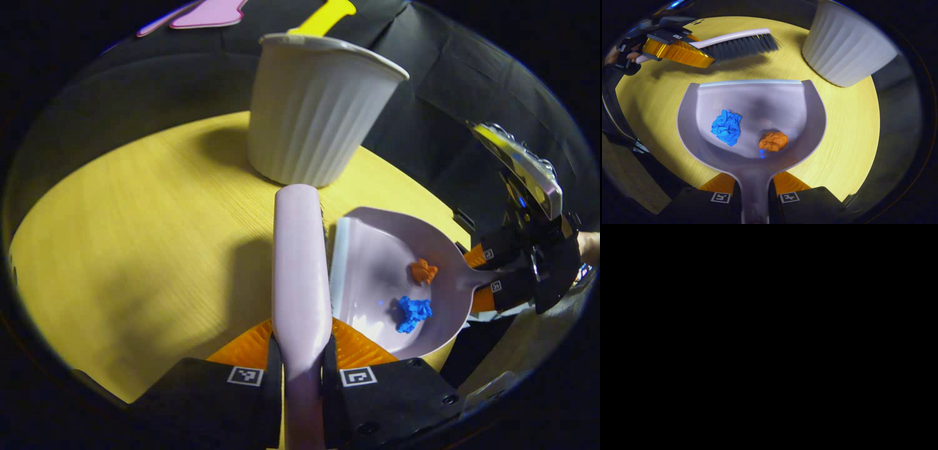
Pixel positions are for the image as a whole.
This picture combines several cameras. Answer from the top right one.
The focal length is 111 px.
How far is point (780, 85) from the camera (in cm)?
17.0
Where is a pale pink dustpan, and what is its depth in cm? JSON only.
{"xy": [753, 104], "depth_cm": 17.5}
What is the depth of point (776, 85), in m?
0.170
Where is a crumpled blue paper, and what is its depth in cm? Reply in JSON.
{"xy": [726, 126], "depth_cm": 16.5}
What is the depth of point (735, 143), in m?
0.164
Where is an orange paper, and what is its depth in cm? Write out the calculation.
Location: (773, 141)
Edge pixels: (759, 141), (787, 141)
Span in the image = 787 - 759 = 28 px
Actual span ~ 4.1 cm
Depth = focal length * actual span / span in the image = 111 * 4.1 / 28 = 16.3 cm
